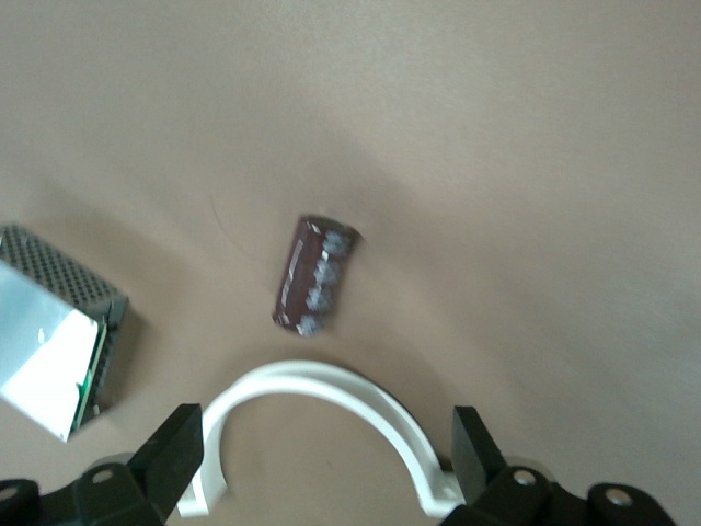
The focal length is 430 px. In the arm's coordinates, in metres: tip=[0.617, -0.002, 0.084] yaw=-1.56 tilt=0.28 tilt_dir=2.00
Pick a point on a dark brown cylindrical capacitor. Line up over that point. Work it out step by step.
Dark brown cylindrical capacitor: pixel (324, 241)
Spot straight below the gripper: (375, 343)
Error right in the image ≈ -0.019 m
Error up in the image ≈ 0.064 m
Image right, in the arm's axes = (cos(yaw), sin(yaw)) = (cos(-1.56), sin(-1.56)) = (0.011, -1.000)
Image up, in the arm's axes = (-sin(yaw), cos(yaw)) = (1.000, 0.011)
Move = error right * image right + error up * image up = -0.019 * (0.011, -1.000) + 0.064 * (1.000, 0.011) = (0.064, 0.020) m
Goal = tip + move = (0.617, -0.002) + (0.064, 0.020) = (0.681, 0.018) m
Distance to move = sqrt(0.064^2 + 0.020^2) = 0.067 m
Lined up before moving (within 0.02 m)? 0.067 >= 0.02, so no
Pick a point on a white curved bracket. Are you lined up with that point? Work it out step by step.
White curved bracket: pixel (346, 389)
Spot straight below the gripper: (375, 343)
Error right in the image ≈ -0.013 m
Error up in the image ≈ -0.023 m
Image right, in the arm's axes = (cos(yaw), sin(yaw)) = (cos(-1.56), sin(-1.56)) = (0.011, -1.000)
Image up, in the arm's axes = (-sin(yaw), cos(yaw)) = (1.000, 0.011)
Move = error right * image right + error up * image up = -0.013 * (0.011, -1.000) + (-0.023) * (1.000, 0.011) = (-0.023, 0.013) m
Goal = tip + move = (0.617, -0.002) + (-0.023, 0.013) = (0.594, 0.011) m
Distance to move = sqrt((-0.023)^2 + 0.013^2) = 0.026 m
Lined up (within 0.02 m)? 0.026 >= 0.02, so no
